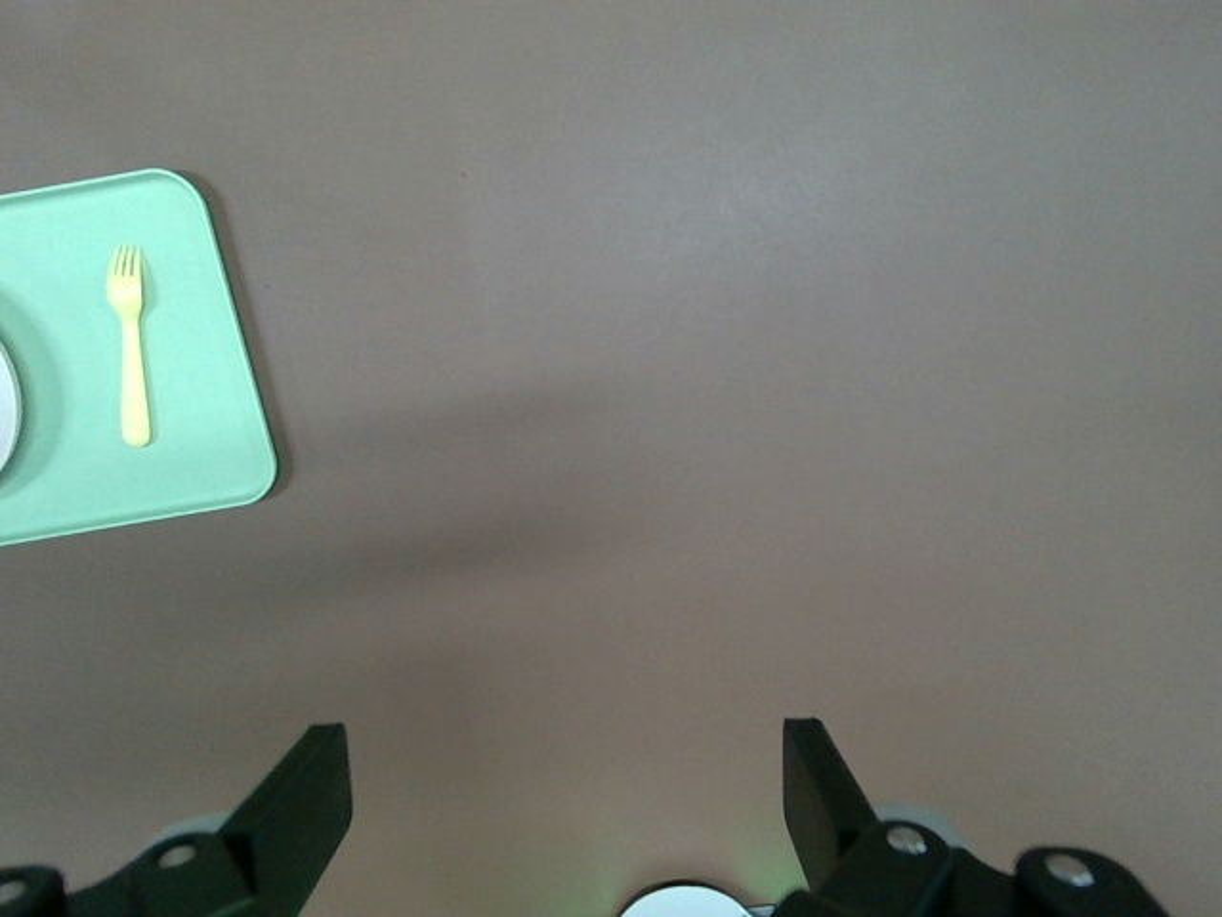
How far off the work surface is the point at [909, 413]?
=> 0.0 cm.
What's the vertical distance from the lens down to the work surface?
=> 59.3 cm.
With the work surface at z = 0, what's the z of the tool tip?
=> 44.8 cm.
